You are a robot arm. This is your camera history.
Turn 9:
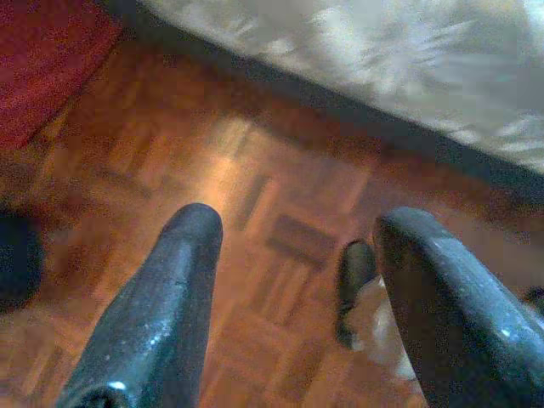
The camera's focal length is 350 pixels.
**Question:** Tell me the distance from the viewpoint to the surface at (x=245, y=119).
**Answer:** 28.3 inches.

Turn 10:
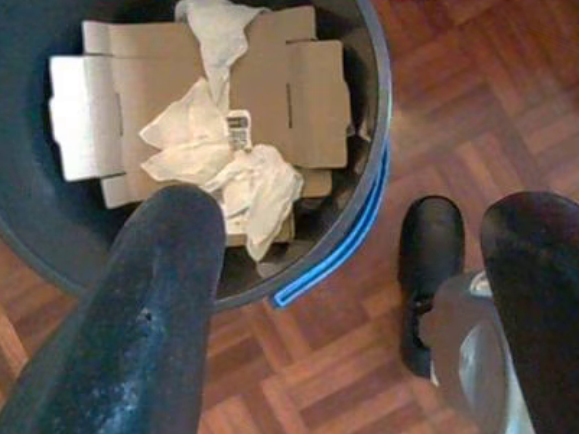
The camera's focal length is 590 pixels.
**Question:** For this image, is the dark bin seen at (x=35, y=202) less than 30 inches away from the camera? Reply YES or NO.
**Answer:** YES.

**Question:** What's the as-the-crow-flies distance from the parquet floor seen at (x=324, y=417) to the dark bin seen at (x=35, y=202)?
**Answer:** 15.5 inches.

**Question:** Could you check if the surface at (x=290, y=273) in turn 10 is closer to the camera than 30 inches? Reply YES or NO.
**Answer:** YES.

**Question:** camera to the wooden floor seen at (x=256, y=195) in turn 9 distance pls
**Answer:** 27.9 inches.

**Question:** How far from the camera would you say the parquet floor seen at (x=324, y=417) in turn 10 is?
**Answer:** 26.0 inches.

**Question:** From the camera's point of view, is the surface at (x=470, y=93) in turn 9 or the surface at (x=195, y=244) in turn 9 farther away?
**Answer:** The surface at (x=470, y=93) in turn 9.

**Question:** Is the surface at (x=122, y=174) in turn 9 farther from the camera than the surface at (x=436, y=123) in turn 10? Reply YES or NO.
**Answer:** YES.

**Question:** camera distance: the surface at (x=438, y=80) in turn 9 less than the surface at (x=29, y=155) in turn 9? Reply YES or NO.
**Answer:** YES.

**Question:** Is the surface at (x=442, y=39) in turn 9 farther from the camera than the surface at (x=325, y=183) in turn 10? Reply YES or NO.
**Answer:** NO.

